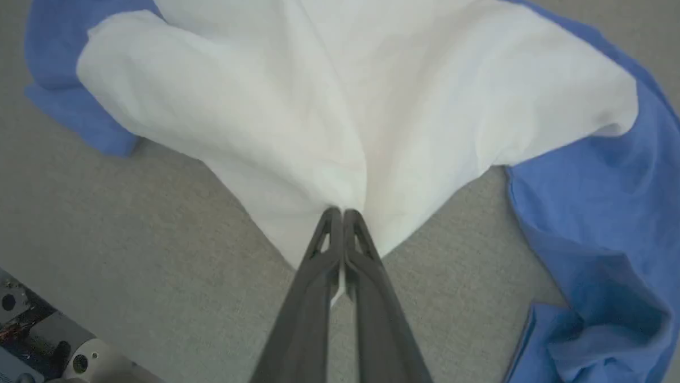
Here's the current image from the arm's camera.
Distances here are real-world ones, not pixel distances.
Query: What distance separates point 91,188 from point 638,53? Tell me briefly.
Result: Looks like 40.5 centimeters.
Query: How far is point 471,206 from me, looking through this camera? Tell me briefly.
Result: About 18.0 centimeters.
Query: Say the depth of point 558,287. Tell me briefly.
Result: Around 17.8 centimeters.
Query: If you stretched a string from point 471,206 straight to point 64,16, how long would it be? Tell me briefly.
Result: About 30.2 centimeters, straight-line.
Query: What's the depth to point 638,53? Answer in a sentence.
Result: The camera is 20.1 centimeters from point 638,53.
